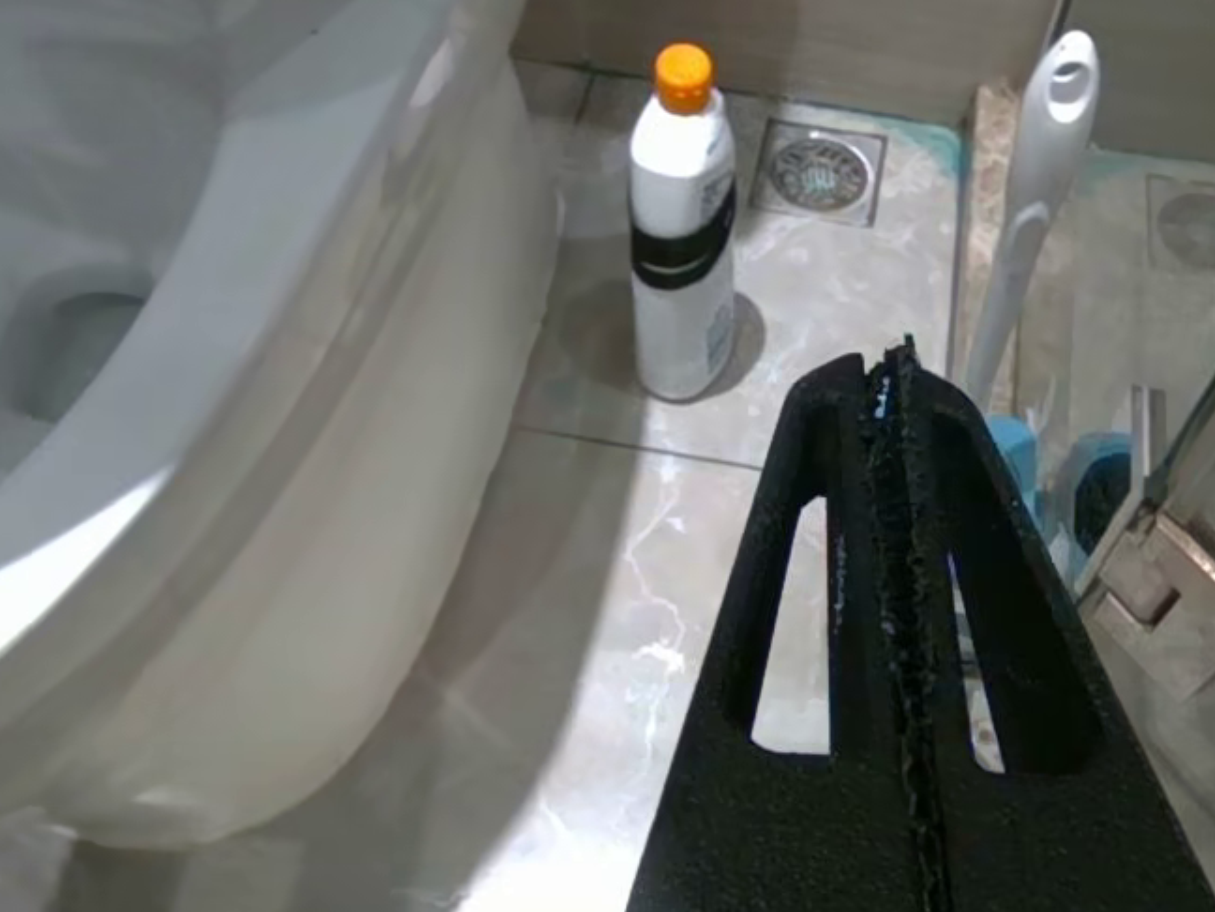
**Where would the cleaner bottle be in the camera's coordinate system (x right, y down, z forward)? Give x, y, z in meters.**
(-0.042, -0.165, 0.664)

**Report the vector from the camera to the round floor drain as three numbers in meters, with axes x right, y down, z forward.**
(0.045, -0.223, 0.959)

